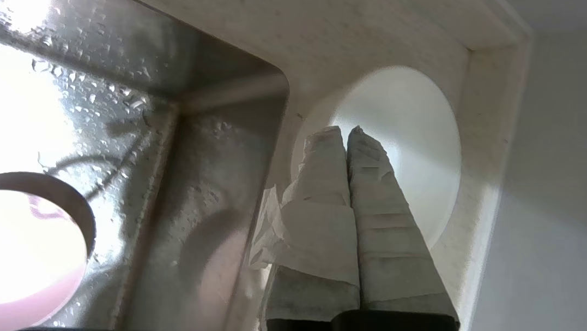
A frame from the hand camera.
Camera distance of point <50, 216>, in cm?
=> 33.6 centimetres
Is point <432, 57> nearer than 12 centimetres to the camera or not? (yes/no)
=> no
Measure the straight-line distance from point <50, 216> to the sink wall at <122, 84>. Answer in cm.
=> 14.6 centimetres
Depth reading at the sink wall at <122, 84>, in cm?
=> 37.4 centimetres
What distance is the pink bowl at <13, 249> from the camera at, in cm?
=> 33.2 centimetres
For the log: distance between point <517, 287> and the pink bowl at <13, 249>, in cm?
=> 43.5 centimetres
